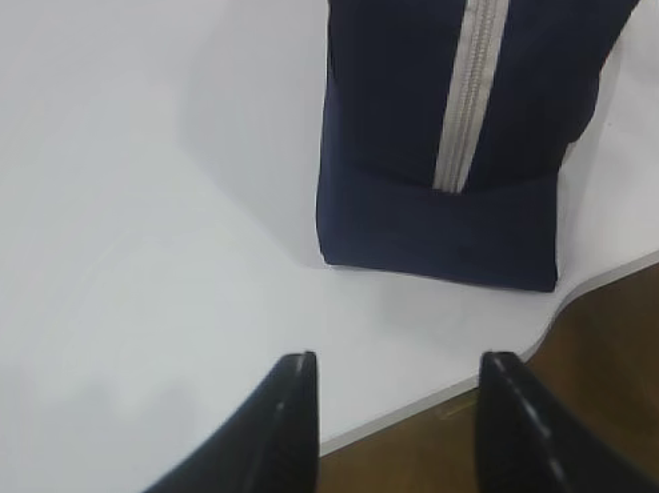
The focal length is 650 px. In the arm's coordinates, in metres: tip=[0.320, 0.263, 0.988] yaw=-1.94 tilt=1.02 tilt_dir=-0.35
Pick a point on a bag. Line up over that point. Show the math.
Bag: at (472, 36)
Where the gripper would land: below the picture
Offset right in the picture ≈ 0.027 m
Offset up in the picture ≈ 0.158 m
Picture right, in the arm's axes = (cos(yaw), sin(yaw)) = (cos(-1.94), sin(-1.94)) = (-0.361, -0.933)
Picture up, in the arm's axes = (-sin(yaw), cos(yaw)) = (0.933, -0.361)
Move = offset right × picture right + offset up × picture up = 0.027 × (-0.361, -0.933) + 0.158 × (0.933, -0.361) = (0.138, -0.082) m
New position = tip + move = (0.320, 0.263) + (0.138, -0.082) = (0.458, 0.181) m
Length of the move = √(0.138² + (-0.082)²) = 0.161 m
Lined up before the move (within 0.02 m)? 0.161 ≥ 0.02, so no
